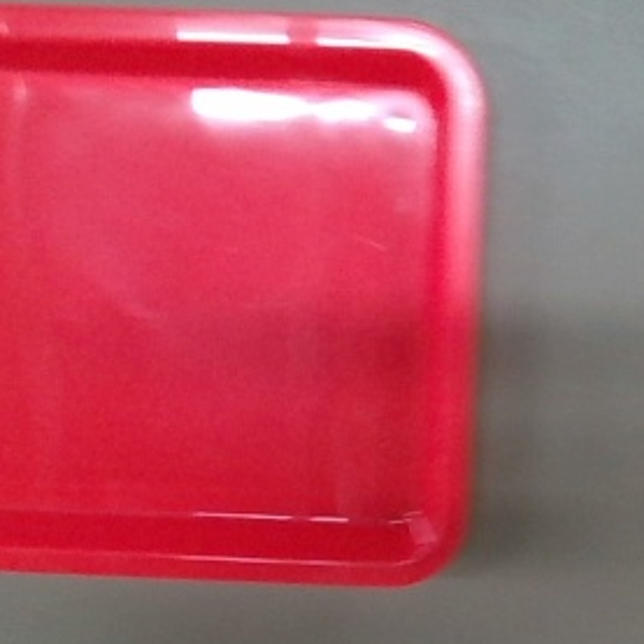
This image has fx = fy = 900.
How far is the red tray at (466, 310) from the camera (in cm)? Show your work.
True span ≈ 26.2 cm
Edges: (80, 572), (104, 10)
Span in the image = √((104 − 80)² + (572 − 10)²) = 563 px
Distance from the camera = focal length × true span / span in the image = 900 × 26.2 / 563 = 41.9 cm
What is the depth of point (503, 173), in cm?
42.6
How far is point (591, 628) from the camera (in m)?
0.494
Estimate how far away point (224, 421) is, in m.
0.460
